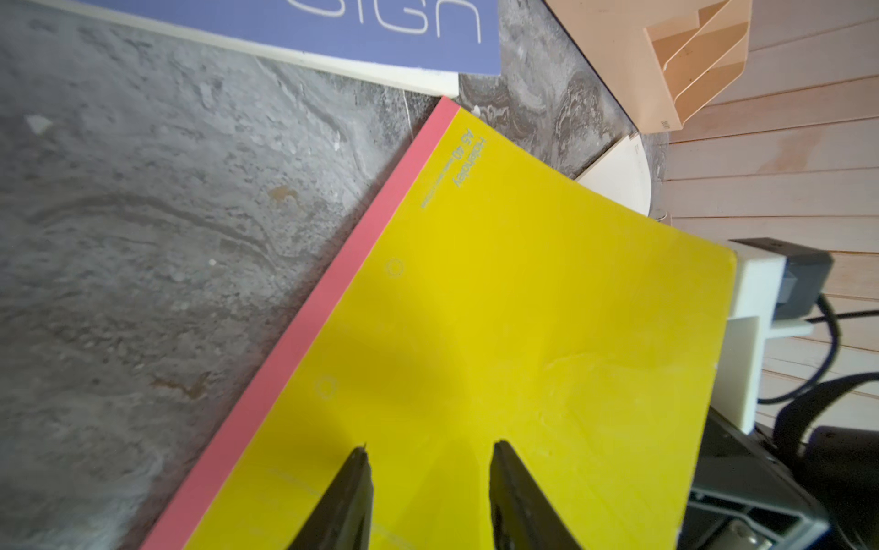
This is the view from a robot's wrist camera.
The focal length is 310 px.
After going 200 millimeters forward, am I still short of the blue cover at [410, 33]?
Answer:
nope
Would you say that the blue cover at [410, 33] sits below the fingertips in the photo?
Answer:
nope
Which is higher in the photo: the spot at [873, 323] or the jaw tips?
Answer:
the spot at [873, 323]
